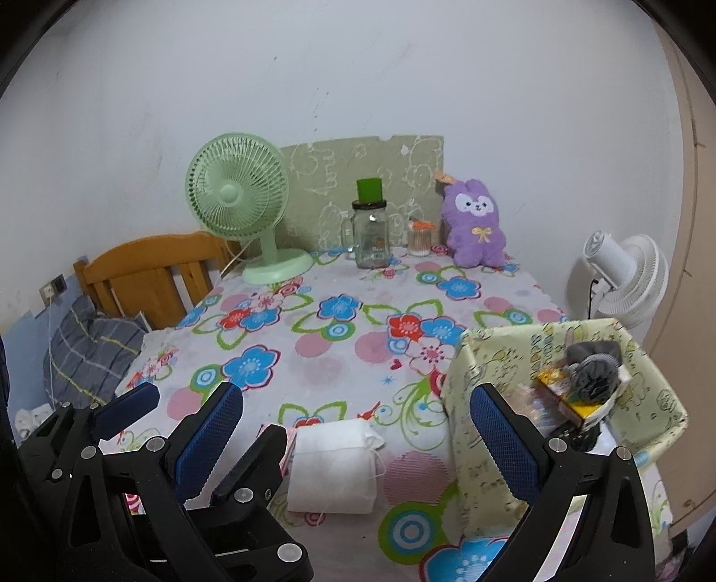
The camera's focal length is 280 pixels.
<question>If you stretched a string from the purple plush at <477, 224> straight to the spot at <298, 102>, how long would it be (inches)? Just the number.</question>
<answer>19.9</answer>
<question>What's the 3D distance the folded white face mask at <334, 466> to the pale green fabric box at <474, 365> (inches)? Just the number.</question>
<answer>5.4</answer>
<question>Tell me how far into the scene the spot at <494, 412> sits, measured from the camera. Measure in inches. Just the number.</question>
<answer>3.4</answer>
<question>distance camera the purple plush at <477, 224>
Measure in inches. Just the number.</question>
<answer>20.6</answer>
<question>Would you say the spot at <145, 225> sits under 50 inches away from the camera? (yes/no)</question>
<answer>Yes.</answer>
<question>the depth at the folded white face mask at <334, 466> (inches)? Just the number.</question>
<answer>7.9</answer>
